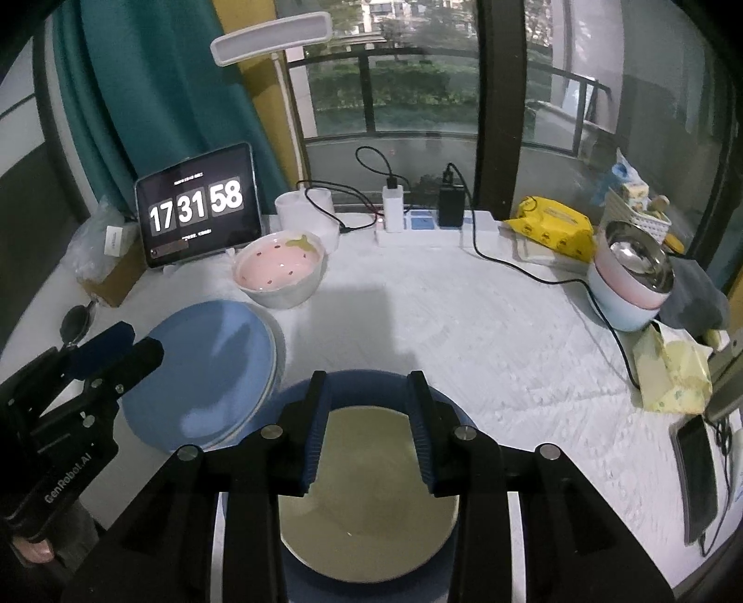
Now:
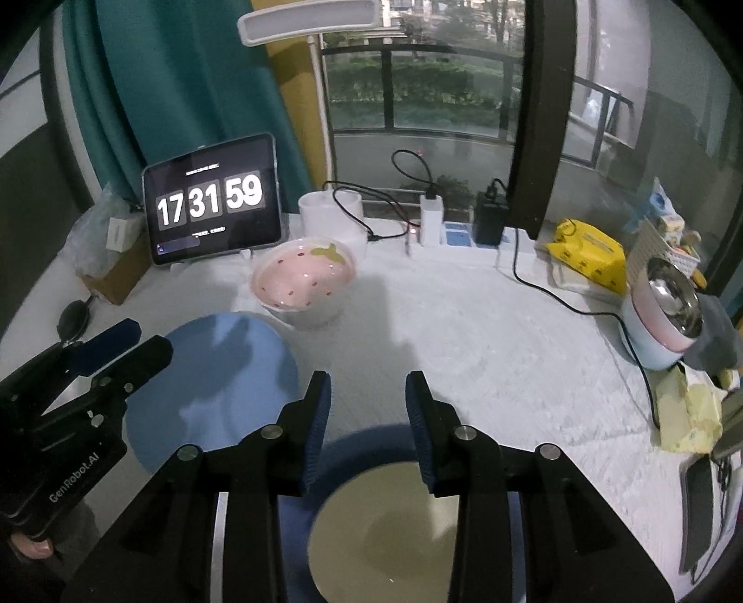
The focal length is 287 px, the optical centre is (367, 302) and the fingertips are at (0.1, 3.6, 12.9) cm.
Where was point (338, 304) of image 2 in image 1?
[312, 288]
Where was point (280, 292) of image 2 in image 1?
[259, 281]
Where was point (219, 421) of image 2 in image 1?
[211, 403]
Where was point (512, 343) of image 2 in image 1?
[476, 312]
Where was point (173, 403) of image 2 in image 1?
[169, 390]
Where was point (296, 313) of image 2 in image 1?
[275, 299]
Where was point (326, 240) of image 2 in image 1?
[298, 233]
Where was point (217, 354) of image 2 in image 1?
[206, 344]
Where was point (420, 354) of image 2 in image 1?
[387, 327]
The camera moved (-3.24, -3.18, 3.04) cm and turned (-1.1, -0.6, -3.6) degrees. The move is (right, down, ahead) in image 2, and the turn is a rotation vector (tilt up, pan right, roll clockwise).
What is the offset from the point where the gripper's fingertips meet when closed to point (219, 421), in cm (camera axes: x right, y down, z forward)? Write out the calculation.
In image 1: (211, 403)
Lens distortion: too large to triangulate
Estimated depth: about 23.7 cm
Right of the camera: about -14.5 cm
Down from the camera: about 11.7 cm
From the fingertips = (right, down, depth) - fingertips = (-14.5, 11.7, 23.7) - (0.1, 3.6, 12.9) = (-14.6, 8.1, 10.8) cm
Between the fingers? no
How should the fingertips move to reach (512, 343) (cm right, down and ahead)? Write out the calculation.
In image 1: (476, 312)
Lens distortion: too large to triangulate
Estimated depth: about 28.9 cm
Right of the camera: about 16.3 cm
Down from the camera: about 4.5 cm
From the fingertips = (right, down, depth) - fingertips = (16.3, 4.5, 28.9) - (0.1, 3.6, 12.9) = (16.2, 0.9, 16.0) cm
Between the fingers? no
